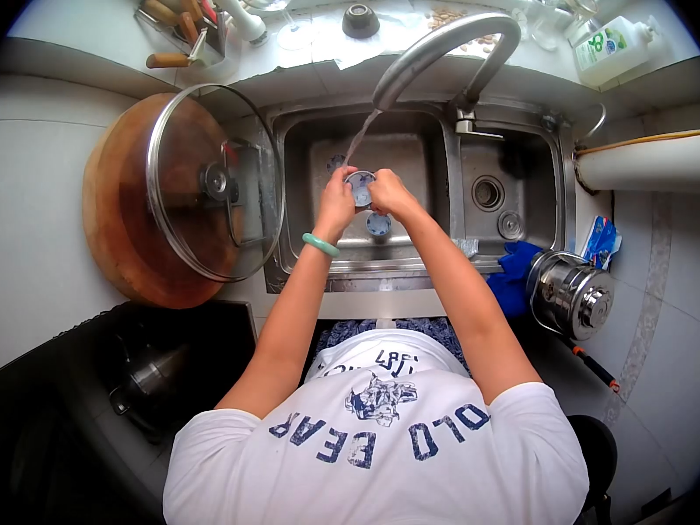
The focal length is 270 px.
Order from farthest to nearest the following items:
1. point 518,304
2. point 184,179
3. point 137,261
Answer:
point 518,304 → point 184,179 → point 137,261

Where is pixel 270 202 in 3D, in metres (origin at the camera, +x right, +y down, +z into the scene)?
(-0.180, -0.137, 0.578)

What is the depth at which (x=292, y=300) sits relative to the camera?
1.289ft

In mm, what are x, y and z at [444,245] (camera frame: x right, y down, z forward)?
(134, -24, 364)

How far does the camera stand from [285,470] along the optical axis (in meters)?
0.167

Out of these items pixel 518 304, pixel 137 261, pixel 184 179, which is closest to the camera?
pixel 137 261

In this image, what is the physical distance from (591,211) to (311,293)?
75.8 cm

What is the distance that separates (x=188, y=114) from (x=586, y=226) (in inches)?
37.65

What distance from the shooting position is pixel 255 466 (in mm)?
165

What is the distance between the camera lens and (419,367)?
0.358 metres

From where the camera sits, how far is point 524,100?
0.466 metres

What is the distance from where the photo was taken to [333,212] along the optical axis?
0.411 m

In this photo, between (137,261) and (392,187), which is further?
(392,187)

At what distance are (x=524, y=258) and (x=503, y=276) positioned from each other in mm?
76

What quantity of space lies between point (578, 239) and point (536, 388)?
549 mm

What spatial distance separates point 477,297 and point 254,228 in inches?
18.18

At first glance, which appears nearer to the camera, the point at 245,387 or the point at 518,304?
the point at 245,387

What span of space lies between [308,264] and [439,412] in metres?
0.272

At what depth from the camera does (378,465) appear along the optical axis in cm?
17.7

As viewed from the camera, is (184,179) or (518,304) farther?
(518,304)

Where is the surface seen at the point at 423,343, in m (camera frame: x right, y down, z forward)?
(0.124, 0.137, 0.430)

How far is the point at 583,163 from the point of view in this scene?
0.462 meters

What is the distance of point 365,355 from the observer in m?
0.380
